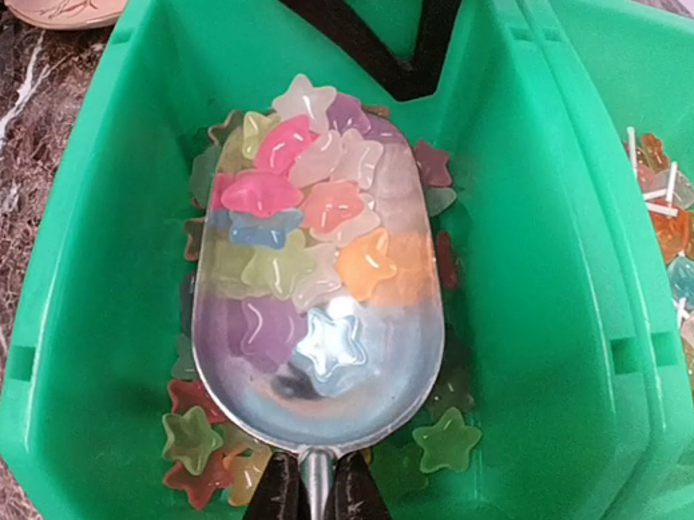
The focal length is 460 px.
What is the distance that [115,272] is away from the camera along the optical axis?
98 millimetres

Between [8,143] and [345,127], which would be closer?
[345,127]

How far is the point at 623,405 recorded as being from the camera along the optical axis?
7.2 cm

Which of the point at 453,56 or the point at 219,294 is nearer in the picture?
the point at 219,294

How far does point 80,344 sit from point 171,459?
58 millimetres

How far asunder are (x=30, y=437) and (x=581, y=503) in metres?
0.106

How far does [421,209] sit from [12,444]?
0.111m

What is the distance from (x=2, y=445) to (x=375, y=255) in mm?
95

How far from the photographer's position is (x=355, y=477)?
0.263 ft

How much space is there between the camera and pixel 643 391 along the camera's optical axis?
0.240 ft

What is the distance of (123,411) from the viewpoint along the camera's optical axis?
98mm

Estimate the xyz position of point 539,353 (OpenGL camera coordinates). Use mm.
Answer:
(47, -23, -103)

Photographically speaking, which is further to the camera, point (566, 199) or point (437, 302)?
point (437, 302)

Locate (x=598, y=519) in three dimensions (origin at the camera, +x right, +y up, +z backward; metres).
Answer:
(0.056, -0.058, -0.081)

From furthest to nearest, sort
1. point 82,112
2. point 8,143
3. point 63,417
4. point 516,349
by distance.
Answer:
point 8,143, point 516,349, point 82,112, point 63,417

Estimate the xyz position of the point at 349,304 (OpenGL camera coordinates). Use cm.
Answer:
(0.1, -1.1, -11.2)

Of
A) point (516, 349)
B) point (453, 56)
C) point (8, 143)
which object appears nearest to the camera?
point (516, 349)

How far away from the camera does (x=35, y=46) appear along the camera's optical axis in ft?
0.759

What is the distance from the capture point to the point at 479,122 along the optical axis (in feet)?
0.459

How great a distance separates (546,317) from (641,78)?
4.97 inches

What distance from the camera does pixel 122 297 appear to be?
10.2cm

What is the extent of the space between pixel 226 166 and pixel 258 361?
58 mm

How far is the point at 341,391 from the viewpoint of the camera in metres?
0.103
